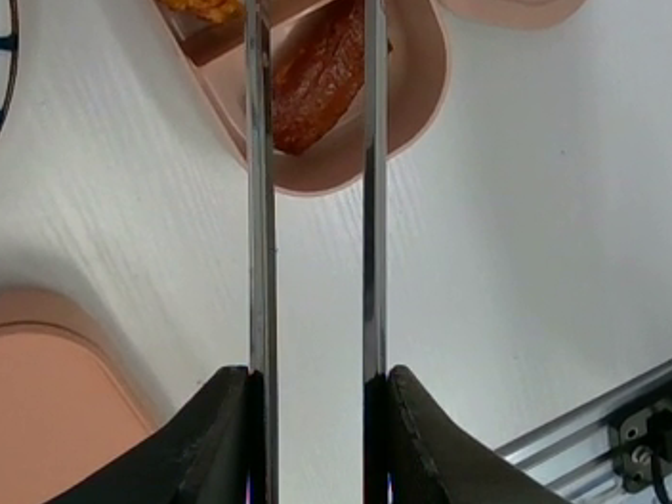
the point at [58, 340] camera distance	11.2 inches
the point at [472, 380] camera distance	17.3 inches
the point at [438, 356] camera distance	16.7 inches
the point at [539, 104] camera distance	15.4 inches
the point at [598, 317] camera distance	18.2 inches
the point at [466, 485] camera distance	3.4 inches
